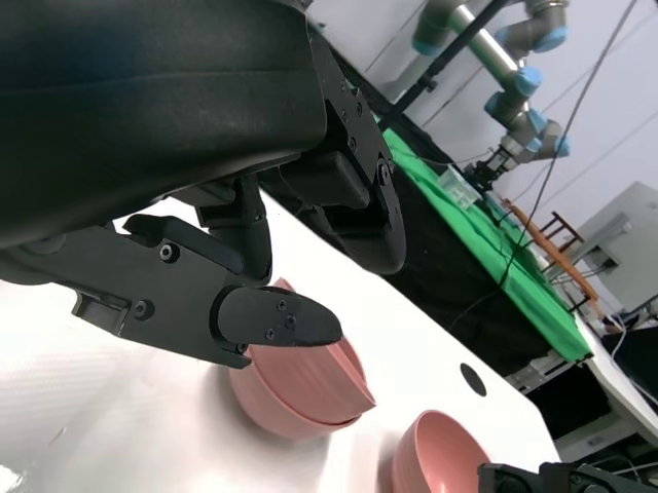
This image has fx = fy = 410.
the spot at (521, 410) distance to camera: 26.8 inches
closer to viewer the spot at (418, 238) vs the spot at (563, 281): the spot at (418, 238)
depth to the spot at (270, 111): 2.9 inches
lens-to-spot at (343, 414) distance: 10.7 inches
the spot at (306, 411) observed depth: 10.4 inches
